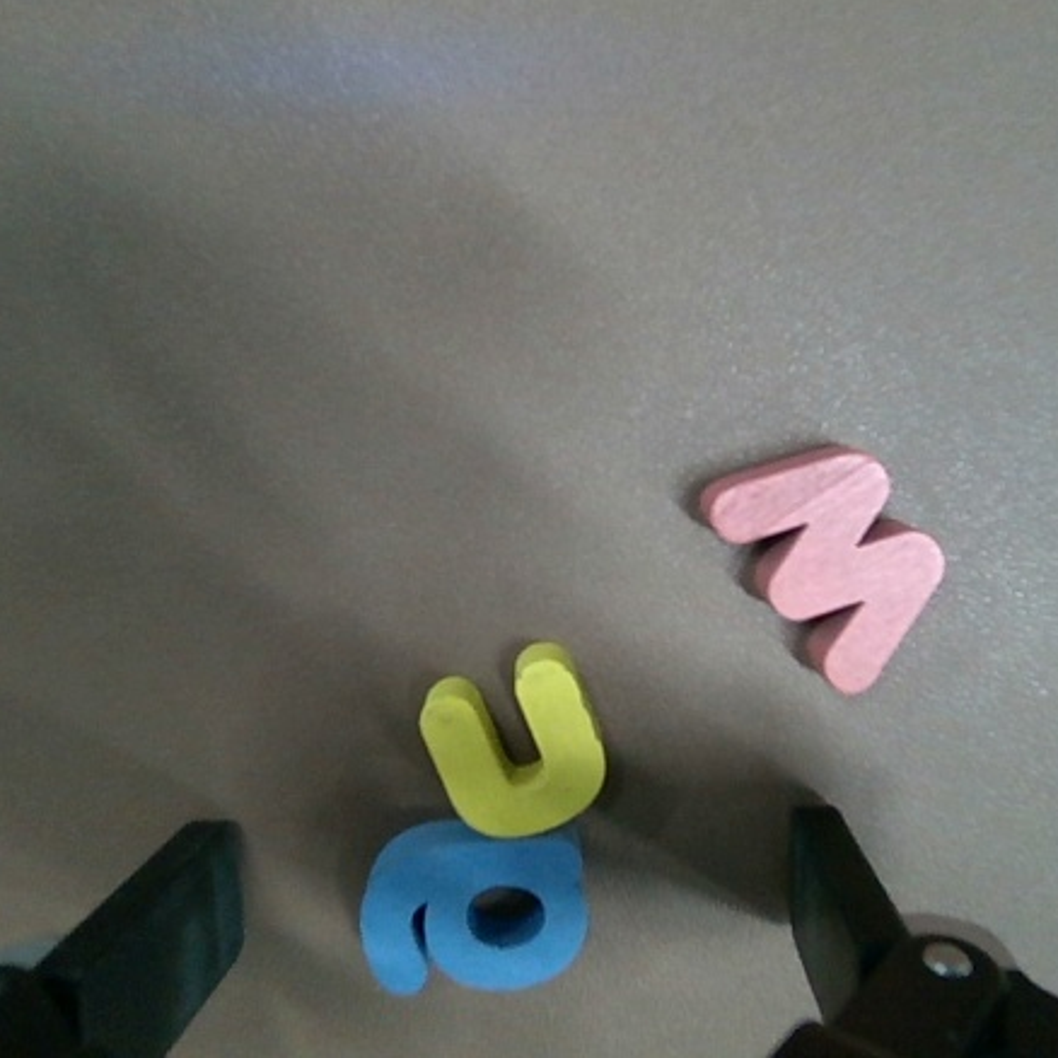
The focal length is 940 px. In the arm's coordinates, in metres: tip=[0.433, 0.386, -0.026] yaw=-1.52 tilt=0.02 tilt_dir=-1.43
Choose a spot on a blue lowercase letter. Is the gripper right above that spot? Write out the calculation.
Blue lowercase letter: pixel (481, 911)
Going straight down, the gripper lands at: (516, 822)
Gap right in the picture ≈ -0.004 m
Gap up in the picture ≈ -0.003 m
Picture right, in the arm's axes = (cos(yaw), sin(yaw)) = (cos(-1.52), sin(-1.52)) = (0.051, -0.999)
Picture up, in the arm's axes = (-sin(yaw), cos(yaw)) = (0.999, 0.051)
Move = gap right × picture right + gap up × picture up = -0.004 × (0.051, -0.999) + (-0.003) × (0.999, 0.051) = (-0.003, 0.004) m
New position = tip + move = (0.433, 0.386) + (-0.003, 0.004) = (0.430, 0.390) m
Length of the move = √((-0.003)² + 0.004²) = 0.005 m
Lined up (within 0.02 m)? 0.005 < 0.02, so yes
